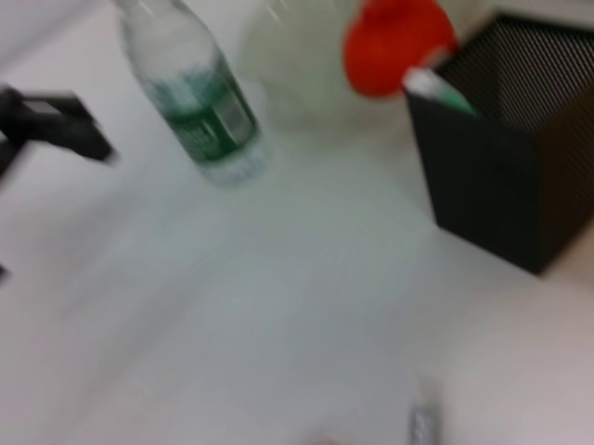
**Question:** How much distance separates the camera from the spot at pixel (358, 180), in centimeters? Format: JSON
**Answer:** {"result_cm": 40.1}

**Question:** Is the distance from the camera to the spot at pixel (537, 103) greater than the distance to the spot at pixel (66, 376)? Format: JSON
**Answer:** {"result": false}

**Question:** farther from camera: the spot at pixel (459, 257) than the spot at pixel (5, 122)? Format: JSON
**Answer:** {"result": false}

**Question:** Depth reading at the spot at pixel (153, 84), in centimeters? Format: JSON
**Answer:** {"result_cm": 37.1}

**Question:** How far into the scene is the spot at pixel (264, 296), counting from the camera, in centimeters? Format: JSON
**Answer:** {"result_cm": 36.0}

